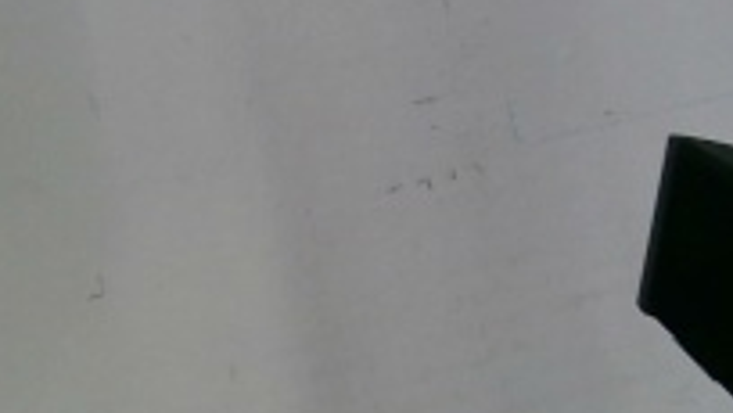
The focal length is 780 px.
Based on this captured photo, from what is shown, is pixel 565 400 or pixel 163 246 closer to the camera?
pixel 163 246

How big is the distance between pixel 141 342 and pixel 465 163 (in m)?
0.126

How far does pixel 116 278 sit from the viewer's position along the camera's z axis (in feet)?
0.852

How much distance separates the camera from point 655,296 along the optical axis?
110mm

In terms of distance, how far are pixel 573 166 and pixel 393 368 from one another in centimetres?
9.1

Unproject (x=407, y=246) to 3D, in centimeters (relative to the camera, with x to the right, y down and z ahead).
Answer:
(1.3, 1.3, 27.6)

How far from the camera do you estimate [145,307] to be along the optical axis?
10.34 inches

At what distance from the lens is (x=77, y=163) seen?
0.253 meters

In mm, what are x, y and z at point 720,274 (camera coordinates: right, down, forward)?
(39, 7, 98)

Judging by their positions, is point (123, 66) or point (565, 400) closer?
point (123, 66)

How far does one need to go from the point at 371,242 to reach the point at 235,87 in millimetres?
70

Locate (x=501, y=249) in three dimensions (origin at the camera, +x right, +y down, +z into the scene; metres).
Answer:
(0.044, 0.014, 0.281)

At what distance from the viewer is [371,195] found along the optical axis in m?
0.272

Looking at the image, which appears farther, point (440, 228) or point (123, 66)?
point (440, 228)

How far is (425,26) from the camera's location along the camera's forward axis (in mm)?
269

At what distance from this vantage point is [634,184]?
0.941ft

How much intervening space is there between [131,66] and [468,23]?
115mm

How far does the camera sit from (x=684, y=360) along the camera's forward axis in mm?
296

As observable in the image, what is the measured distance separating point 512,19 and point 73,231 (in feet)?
0.543

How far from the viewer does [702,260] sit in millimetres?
101
